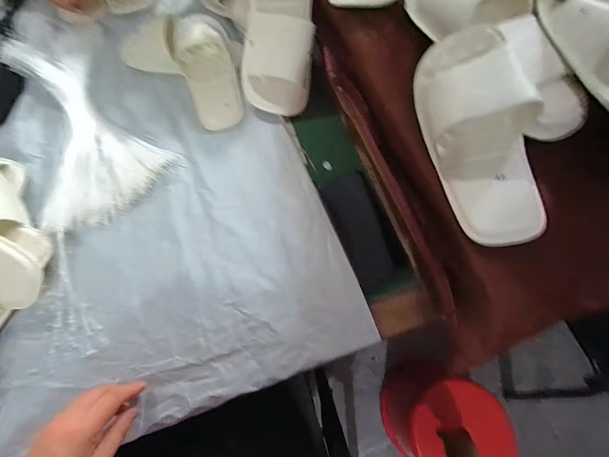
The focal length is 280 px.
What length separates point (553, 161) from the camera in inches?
15.22

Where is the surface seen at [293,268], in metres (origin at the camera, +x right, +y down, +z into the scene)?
(-0.016, 0.057, 0.400)

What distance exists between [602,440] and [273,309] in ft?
3.574

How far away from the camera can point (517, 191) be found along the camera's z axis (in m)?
0.288

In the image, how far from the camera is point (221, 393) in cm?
35.7

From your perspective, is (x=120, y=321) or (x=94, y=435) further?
(x=120, y=321)

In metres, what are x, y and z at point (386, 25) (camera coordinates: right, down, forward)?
(0.116, -0.286, 0.399)

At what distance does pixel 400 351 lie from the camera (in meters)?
0.861

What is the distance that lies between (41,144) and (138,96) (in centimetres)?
17.9

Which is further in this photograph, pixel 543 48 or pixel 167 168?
pixel 167 168

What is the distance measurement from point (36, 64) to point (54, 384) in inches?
21.73

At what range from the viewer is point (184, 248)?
41.7cm

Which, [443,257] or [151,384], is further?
[151,384]

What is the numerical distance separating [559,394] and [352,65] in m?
1.061

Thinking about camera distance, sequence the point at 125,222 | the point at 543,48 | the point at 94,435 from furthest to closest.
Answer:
1. the point at 125,222
2. the point at 543,48
3. the point at 94,435

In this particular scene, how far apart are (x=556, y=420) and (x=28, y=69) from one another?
159.4 centimetres

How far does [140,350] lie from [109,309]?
77 millimetres

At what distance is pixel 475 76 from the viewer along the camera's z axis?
0.294 meters

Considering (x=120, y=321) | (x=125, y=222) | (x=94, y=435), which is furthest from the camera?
(x=125, y=222)

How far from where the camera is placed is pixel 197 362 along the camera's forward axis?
0.367 meters

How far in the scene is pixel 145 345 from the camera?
38.1 cm

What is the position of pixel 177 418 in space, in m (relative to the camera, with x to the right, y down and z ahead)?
(-0.158, 0.237, 0.352)

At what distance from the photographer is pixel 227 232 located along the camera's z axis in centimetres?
42.7
